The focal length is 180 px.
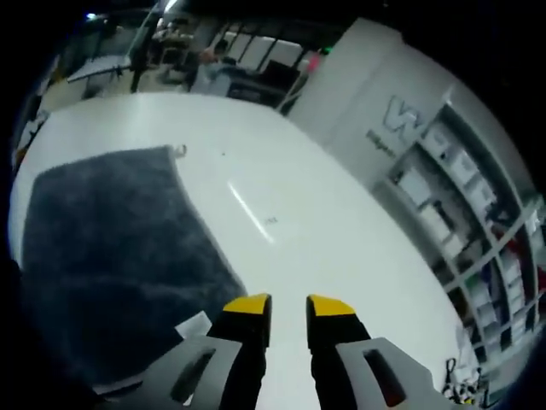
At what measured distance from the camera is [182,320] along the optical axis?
0.138 m

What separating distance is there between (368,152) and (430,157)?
850mm

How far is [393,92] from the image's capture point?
1.638m

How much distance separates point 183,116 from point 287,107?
2436 millimetres

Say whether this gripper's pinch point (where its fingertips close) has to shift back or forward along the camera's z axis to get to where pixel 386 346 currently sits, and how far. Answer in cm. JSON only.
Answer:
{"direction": "back", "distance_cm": 7.6}

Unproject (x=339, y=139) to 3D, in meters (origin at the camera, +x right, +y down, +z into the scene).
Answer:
(0.761, -1.022, 2.292)

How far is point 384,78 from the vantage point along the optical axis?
1.625 m

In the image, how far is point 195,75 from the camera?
194.6cm

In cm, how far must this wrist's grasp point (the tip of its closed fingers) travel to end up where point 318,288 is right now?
16.0

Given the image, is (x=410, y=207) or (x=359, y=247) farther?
(x=410, y=207)

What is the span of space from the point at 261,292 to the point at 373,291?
247 mm

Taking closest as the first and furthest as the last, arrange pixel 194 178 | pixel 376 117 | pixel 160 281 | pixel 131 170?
pixel 160 281 → pixel 131 170 → pixel 194 178 → pixel 376 117

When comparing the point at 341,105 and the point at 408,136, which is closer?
the point at 408,136

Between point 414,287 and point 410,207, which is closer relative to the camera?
point 414,287

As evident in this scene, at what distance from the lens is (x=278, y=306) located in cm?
21.7

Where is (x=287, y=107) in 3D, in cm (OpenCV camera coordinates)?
(5.7, -162.2, 243.6)

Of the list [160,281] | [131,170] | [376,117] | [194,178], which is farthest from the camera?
[376,117]

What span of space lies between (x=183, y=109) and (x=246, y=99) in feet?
6.415

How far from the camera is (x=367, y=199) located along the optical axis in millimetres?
659

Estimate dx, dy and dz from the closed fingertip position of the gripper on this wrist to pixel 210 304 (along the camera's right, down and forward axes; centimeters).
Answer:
(-9.1, 4.3, 3.9)

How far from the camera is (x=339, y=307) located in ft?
0.274

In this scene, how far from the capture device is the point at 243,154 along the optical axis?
16.84 inches

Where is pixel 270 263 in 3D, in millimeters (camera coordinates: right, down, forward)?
(-21, 73, 258)

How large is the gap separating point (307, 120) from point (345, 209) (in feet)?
7.653

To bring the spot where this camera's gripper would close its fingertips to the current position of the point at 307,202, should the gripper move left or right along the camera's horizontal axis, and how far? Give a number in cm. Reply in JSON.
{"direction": "right", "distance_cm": 4.3}

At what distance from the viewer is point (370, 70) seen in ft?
5.325

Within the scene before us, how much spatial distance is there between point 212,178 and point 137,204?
154 mm
